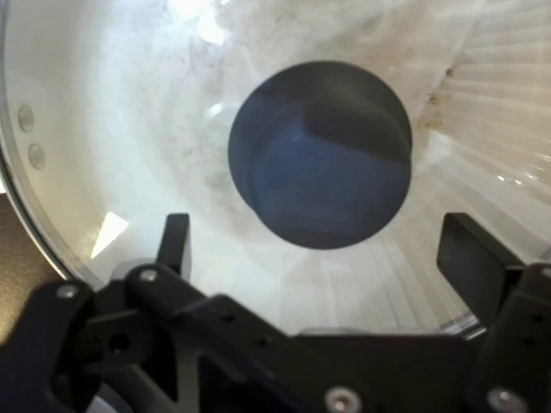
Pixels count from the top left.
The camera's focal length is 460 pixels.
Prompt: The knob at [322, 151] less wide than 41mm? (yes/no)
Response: No

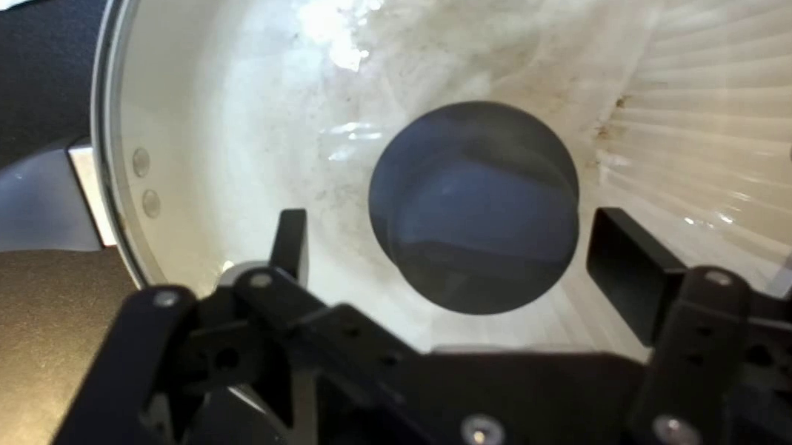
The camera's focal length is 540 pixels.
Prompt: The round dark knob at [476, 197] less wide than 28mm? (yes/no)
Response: No

